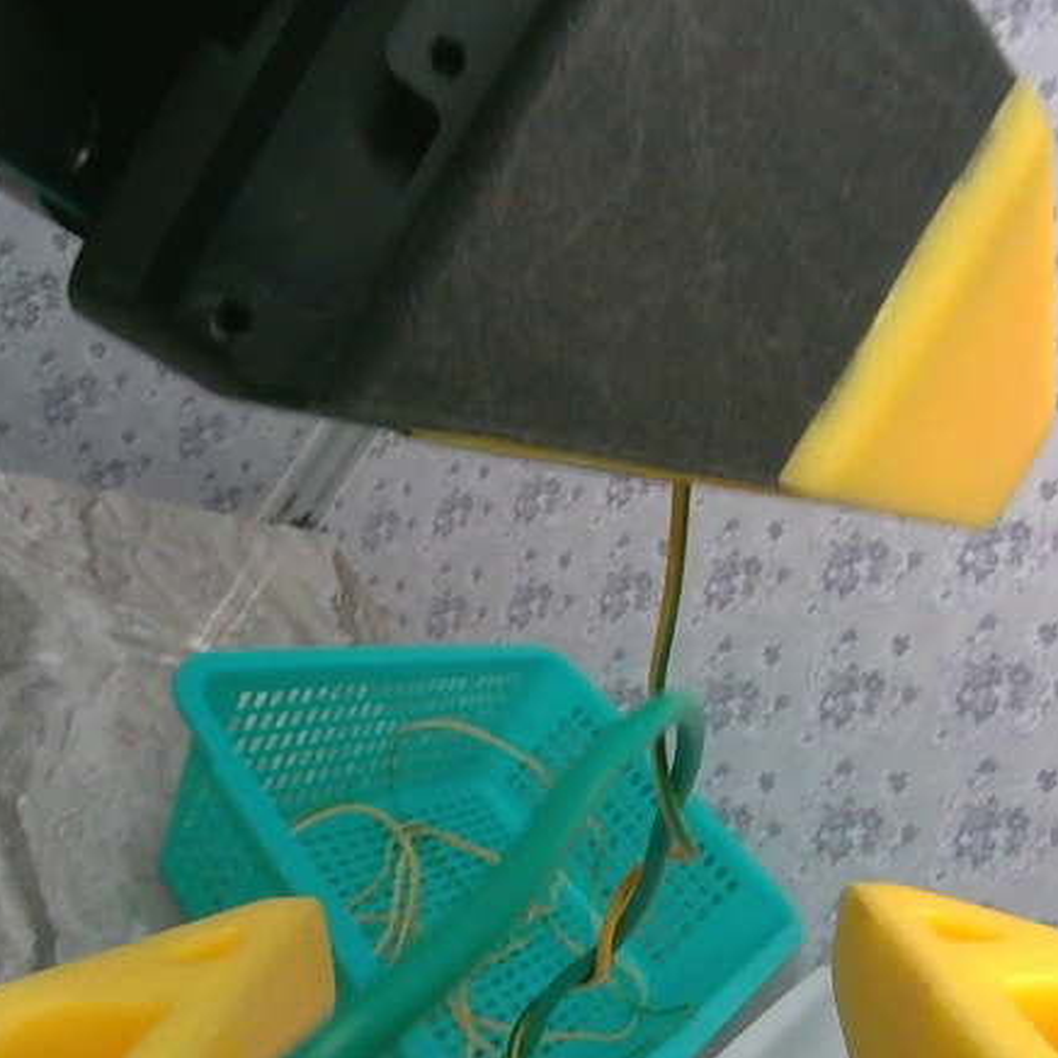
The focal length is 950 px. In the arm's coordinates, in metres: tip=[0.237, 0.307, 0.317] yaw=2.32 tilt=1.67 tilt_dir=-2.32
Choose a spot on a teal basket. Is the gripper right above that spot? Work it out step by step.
Teal basket: pixel (302, 731)
Spot straight below the gripper: (581, 935)
Offset right in the image ≈ -0.015 m
Offset up in the image ≈ 0.370 m
Image right, in the arm's axes = (cos(yaw), sin(yaw)) = (cos(2.32), sin(2.32)) = (-0.681, 0.732)
Image up, in the arm's axes = (-sin(yaw), cos(yaw)) = (-0.732, -0.681)
Move = offset right * image right + offset up * image up = -0.015 * (-0.681, 0.732) + 0.370 * (-0.732, -0.681) = (-0.261, -0.263) m
Goal = tip + move = (0.237, 0.307) + (-0.261, -0.263) = (-0.024, 0.044) m
Length of the move = sqrt((-0.261)^2 + (-0.263)^2) = 0.371 m
Lined up (within 0.02 m)? 0.371 >= 0.02, so no
